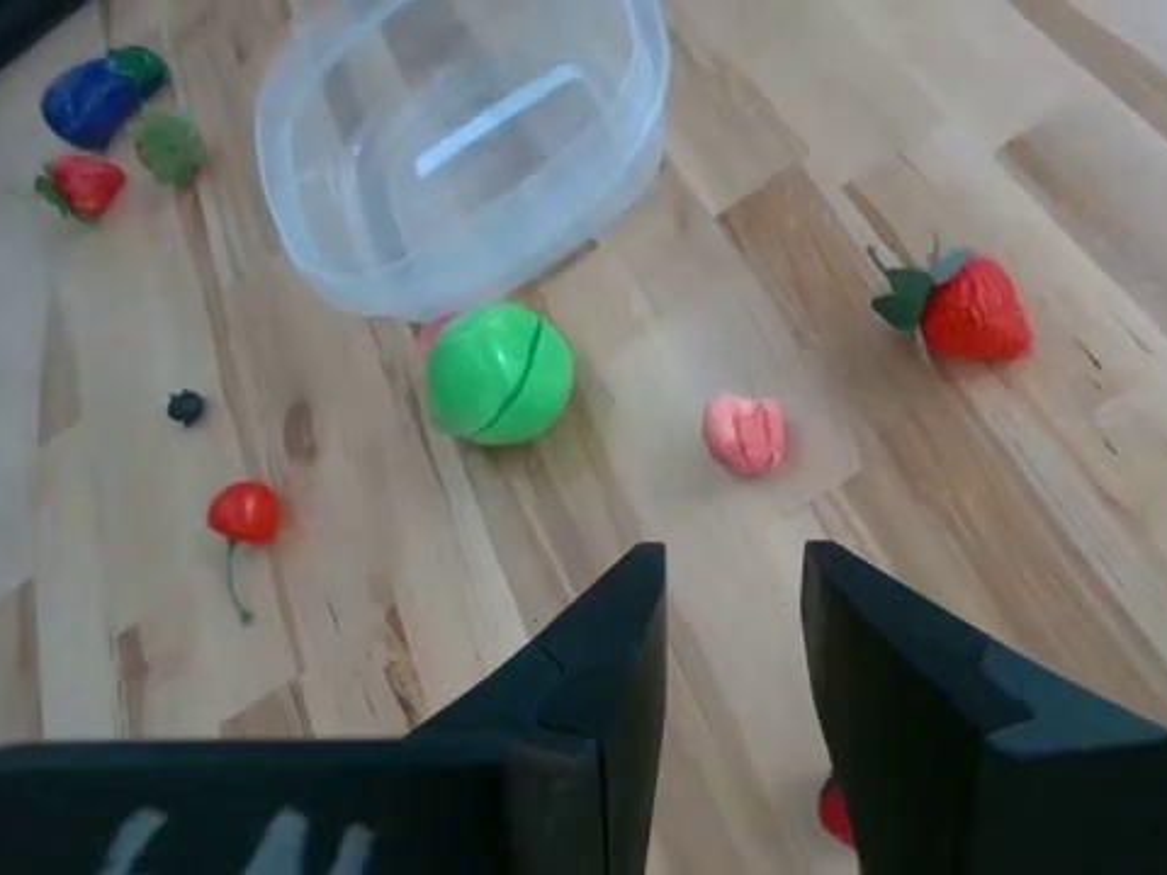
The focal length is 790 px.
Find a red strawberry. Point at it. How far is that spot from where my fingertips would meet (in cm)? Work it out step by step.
Where the fingertips would meet: pixel (746, 576), depth ~ 10.9 cm
Red strawberry: pixel (79, 183), depth ~ 42.8 cm
Ahead = object depth - fingertip depth = 42.8 - 10.9 = 31.9 cm
Right of the fingertips ~ -33.5 cm
Down from the fingertips ~ -16.0 cm
Straight-line distance = sqrt(ahead**2 + right**2 + down**2) = sqrt(31.9**2 + (-33.5)**2 + (-16.0)**2) = 48.9 cm
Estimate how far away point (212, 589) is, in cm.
32.5
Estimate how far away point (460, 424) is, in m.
0.27
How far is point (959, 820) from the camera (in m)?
0.06
